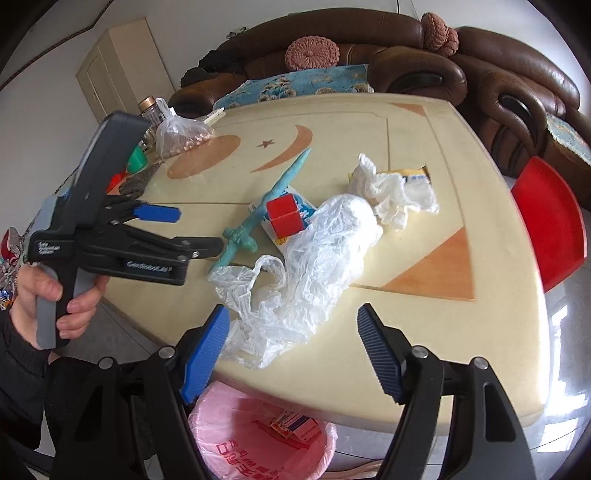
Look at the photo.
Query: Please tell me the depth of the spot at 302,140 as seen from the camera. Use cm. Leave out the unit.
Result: 42
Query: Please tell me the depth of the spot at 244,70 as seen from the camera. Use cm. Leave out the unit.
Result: 135
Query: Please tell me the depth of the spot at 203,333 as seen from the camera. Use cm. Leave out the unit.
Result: 9
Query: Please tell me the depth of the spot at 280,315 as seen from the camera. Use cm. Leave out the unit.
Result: 16
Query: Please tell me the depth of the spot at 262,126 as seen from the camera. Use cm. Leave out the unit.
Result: 52
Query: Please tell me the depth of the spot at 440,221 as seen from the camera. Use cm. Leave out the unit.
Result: 23
